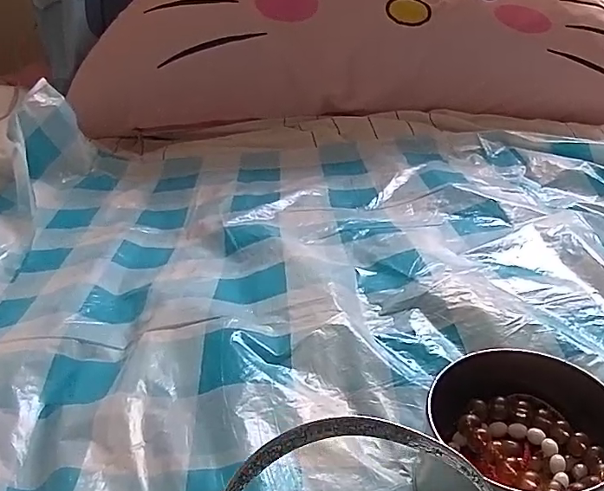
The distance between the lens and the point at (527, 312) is 13.2 inches.
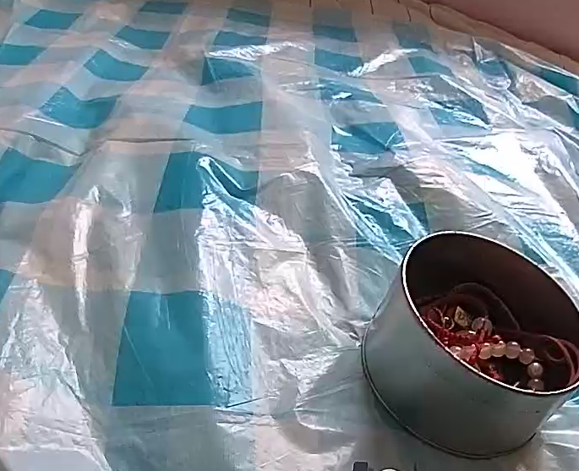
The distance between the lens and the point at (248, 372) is 7.9 inches.
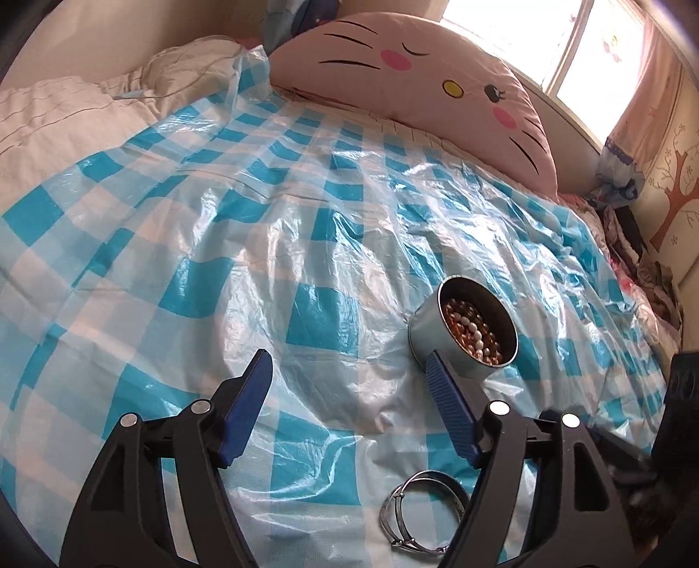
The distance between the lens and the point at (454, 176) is 23.4 inches.
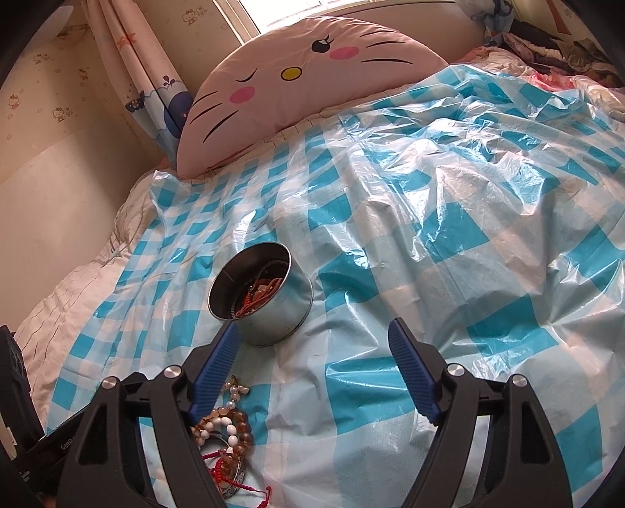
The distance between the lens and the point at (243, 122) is 29.0 inches.
